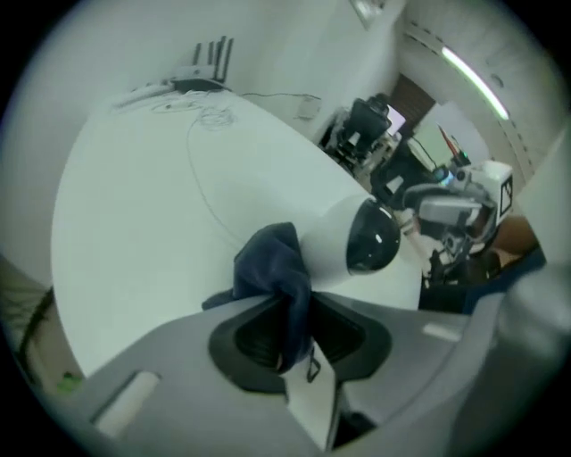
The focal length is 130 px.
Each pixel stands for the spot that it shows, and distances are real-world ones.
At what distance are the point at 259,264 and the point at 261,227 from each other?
7.1 cm

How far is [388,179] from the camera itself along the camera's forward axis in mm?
1141

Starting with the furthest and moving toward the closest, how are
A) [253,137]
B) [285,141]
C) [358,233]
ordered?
[285,141]
[253,137]
[358,233]

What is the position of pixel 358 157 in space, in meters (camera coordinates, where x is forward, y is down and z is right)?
(1.531, -0.901, 0.892)

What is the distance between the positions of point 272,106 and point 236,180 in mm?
911

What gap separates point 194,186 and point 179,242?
0.083m

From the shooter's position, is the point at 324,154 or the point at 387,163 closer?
the point at 324,154

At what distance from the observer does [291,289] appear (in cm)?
10.0

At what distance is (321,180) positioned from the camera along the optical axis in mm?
275

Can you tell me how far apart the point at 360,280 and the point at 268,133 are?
0.378 metres

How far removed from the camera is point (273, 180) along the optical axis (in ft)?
0.729

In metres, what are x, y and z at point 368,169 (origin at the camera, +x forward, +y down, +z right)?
(1.708, -0.836, 1.137)

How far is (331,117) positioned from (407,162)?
933 mm

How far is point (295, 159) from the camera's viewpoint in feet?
0.919

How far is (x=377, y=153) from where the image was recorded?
58.80 inches

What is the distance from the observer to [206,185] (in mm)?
169

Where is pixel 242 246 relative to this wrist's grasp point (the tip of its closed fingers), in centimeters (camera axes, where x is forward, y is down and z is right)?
(4.1, -3.0, -6.3)

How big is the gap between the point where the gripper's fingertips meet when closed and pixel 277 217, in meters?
0.107

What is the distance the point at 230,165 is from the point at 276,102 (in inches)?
34.98

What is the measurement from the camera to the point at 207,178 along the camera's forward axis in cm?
17.4

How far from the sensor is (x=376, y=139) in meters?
1.233

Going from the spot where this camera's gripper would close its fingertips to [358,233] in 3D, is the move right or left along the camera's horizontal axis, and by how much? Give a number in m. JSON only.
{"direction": "right", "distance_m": 0.042}

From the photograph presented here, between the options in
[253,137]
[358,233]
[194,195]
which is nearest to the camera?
[358,233]

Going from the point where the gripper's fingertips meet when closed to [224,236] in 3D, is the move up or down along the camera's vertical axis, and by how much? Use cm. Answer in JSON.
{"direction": "up", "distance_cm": 4.1}

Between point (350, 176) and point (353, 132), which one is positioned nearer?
point (350, 176)

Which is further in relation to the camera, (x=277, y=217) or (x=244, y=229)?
(x=277, y=217)

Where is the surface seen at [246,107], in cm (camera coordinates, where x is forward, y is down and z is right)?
(34.9, -39.5, -14.2)
